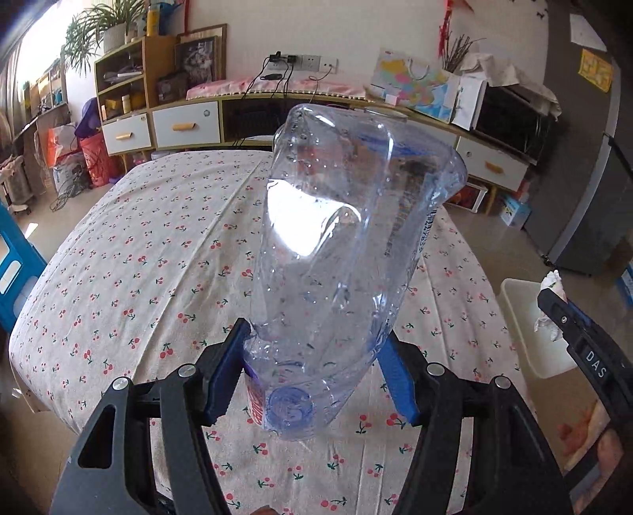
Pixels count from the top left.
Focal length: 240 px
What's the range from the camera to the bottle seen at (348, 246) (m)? 0.077 meters
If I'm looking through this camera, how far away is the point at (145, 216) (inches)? 13.4 inches
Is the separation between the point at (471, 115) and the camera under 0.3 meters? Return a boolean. false
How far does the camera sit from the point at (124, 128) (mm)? 833 millimeters
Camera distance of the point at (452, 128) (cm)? 83.2 centimeters
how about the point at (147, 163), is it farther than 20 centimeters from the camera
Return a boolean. true
